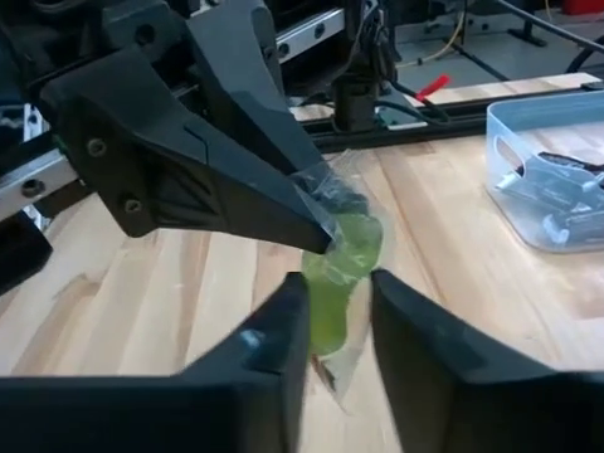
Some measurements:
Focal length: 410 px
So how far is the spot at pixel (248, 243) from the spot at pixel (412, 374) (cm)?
31.5
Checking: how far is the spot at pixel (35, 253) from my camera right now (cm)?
13.8
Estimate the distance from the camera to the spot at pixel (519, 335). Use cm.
26.5
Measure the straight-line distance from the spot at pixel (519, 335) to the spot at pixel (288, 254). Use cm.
18.8
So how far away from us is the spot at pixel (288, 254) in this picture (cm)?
36.3
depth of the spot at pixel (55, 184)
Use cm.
12.7
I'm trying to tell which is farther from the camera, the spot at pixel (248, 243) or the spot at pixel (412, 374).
spot at pixel (248, 243)
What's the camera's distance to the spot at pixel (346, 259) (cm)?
10.3
